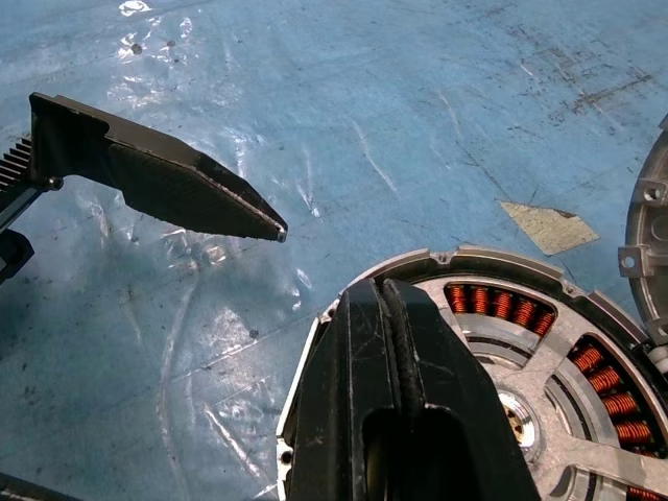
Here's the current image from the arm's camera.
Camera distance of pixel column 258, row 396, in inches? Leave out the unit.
5.0
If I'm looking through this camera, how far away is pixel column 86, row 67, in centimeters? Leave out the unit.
21.4
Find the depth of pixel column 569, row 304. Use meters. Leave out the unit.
0.112
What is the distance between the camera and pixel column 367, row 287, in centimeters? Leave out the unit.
9.7
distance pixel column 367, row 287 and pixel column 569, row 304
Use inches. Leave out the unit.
2.3
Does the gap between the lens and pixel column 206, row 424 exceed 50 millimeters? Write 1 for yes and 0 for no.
1
